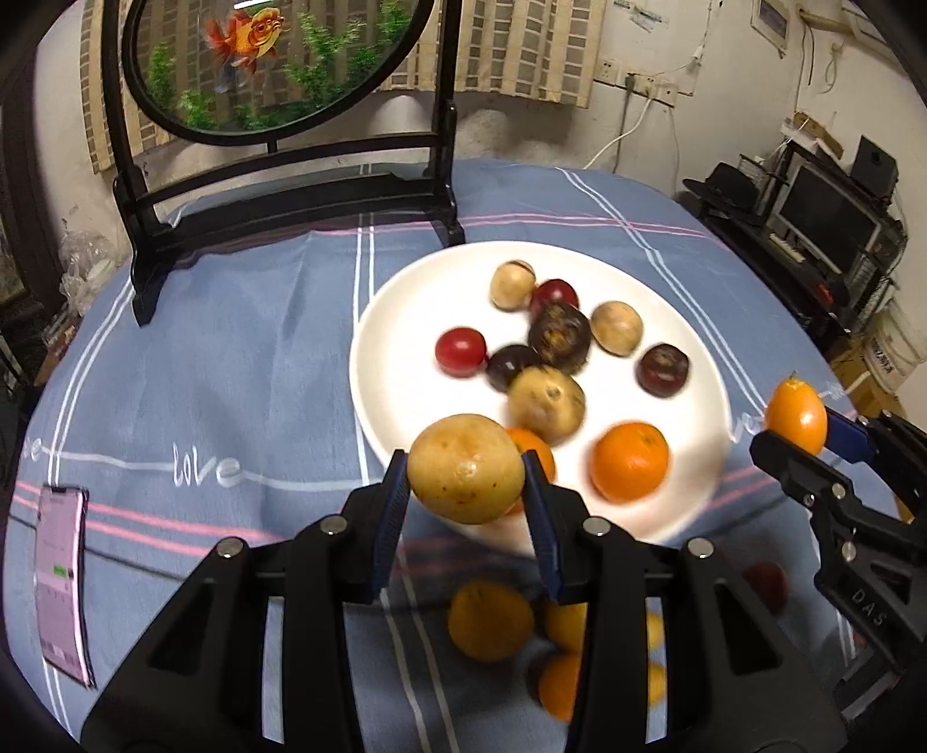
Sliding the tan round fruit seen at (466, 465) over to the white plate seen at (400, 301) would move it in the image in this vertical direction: up.
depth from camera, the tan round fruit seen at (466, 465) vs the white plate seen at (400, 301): closer
